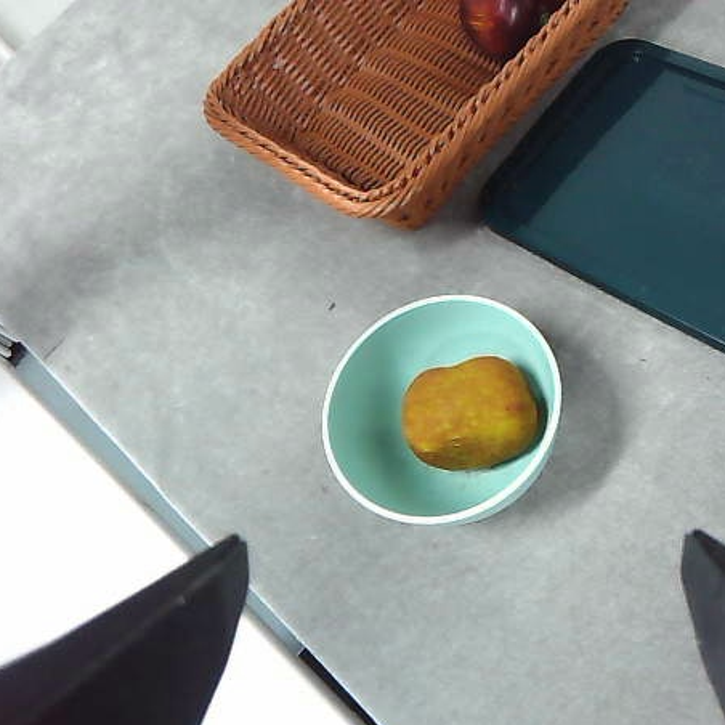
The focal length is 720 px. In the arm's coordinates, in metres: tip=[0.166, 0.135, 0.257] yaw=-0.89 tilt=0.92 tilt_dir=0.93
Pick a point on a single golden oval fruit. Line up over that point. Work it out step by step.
Single golden oval fruit: at (469, 411)
Going straight down, the gripper lands at: (624, 700)
Offset right in the image ≈ -0.056 m
Offset up in the image ≈ 0.124 m
Image right, in the arm's axes = (cos(yaw), sin(yaw)) = (cos(-0.89), sin(-0.89)) = (0.629, -0.777)
Image up, in the arm's axes = (-sin(yaw), cos(yaw)) = (0.777, 0.629)
Move = offset right * image right + offset up * image up = -0.056 * (0.629, -0.777) + 0.124 * (0.777, 0.629) = (0.061, 0.122) m
Goal = tip + move = (0.166, 0.135) + (0.061, 0.122) = (0.227, 0.257) m
Length of the move = sqrt(0.061^2 + 0.122^2) = 0.136 m
Lined up to begin with (within 0.02 m)? 0.136 >= 0.02, so no
